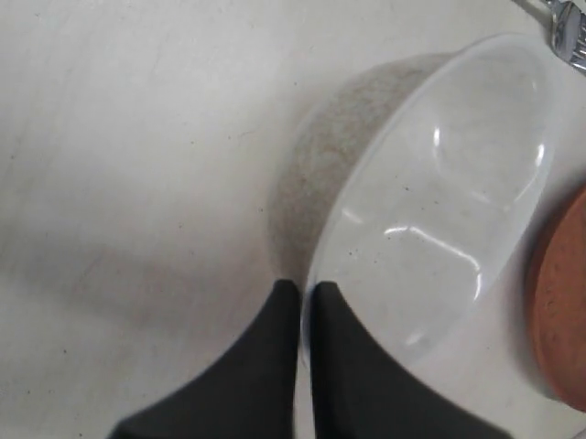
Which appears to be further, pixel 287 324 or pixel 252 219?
pixel 252 219

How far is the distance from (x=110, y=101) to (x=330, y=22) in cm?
9.3

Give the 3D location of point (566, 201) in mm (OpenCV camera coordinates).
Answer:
(146, 0, 242)

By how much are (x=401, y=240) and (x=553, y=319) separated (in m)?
0.120

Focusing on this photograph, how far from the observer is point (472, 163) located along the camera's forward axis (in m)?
0.192

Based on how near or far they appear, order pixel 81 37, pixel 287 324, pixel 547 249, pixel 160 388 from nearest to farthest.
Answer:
1. pixel 287 324
2. pixel 81 37
3. pixel 160 388
4. pixel 547 249

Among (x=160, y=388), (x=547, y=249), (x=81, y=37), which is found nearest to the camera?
(x=81, y=37)

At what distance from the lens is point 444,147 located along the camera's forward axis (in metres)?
0.189

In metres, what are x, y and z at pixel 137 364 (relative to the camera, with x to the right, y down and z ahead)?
(-0.063, 0.066, 0.186)

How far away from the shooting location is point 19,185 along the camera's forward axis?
0.161 metres

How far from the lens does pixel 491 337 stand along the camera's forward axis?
25.0 cm

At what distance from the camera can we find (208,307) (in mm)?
193

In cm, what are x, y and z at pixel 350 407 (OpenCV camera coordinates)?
(0.8, 2.8, 6.2)

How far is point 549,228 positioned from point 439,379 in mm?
99

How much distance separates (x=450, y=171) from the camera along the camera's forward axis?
0.636 ft

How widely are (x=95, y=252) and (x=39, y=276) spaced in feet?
0.067

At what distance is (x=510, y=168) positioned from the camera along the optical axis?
19.3 cm

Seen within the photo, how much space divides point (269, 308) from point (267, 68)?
0.114 m

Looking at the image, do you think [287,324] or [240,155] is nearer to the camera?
[287,324]

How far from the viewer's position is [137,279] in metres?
0.181

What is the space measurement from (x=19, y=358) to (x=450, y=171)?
0.609ft

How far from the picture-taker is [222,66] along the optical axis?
0.579 feet

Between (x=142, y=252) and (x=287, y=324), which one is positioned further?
(x=142, y=252)
